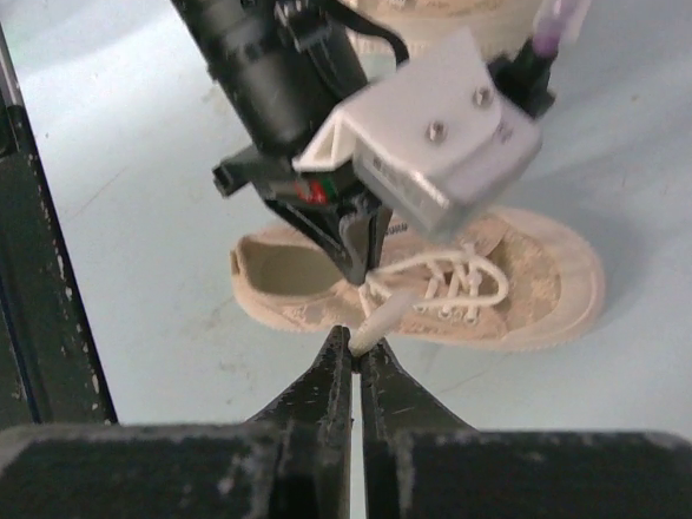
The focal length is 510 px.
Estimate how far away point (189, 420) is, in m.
0.395
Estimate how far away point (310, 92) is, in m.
0.195
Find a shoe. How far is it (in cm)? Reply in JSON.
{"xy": [508, 289], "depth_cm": 32.6}
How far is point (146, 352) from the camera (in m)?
0.404
